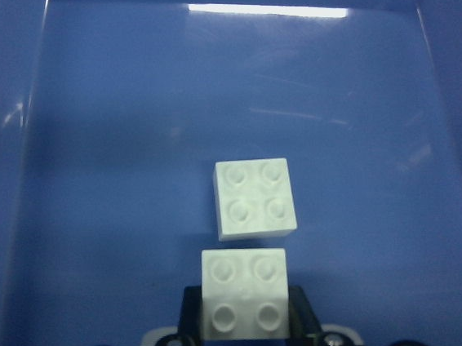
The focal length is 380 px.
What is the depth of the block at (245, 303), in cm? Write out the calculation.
Actual size: about 3.1 cm
Endpoints: (245, 250), (245, 339)
Size in pixels = 339 - 250 = 89 px
Distance from the camera = focal length * actual size / size in pixels = 380 * 3.1 / 89 = 13.2 cm
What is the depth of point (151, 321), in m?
0.161
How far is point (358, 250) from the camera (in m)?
0.177
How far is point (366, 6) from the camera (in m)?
0.225
